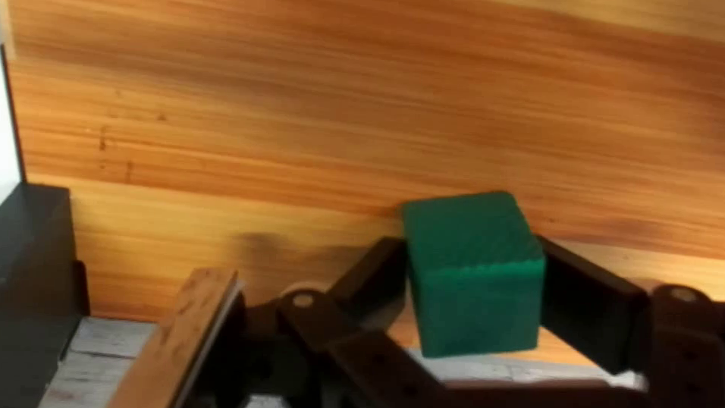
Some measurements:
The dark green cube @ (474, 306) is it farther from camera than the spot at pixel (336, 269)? No
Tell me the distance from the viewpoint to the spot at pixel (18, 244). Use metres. Around 0.134 metres.
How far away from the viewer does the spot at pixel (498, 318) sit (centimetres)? About 14.0 centimetres.
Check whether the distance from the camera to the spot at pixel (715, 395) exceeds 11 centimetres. No
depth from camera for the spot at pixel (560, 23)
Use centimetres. It's roughly 12.6 centimetres from the lens.
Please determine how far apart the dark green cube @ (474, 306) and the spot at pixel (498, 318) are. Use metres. About 0.008 metres apart.
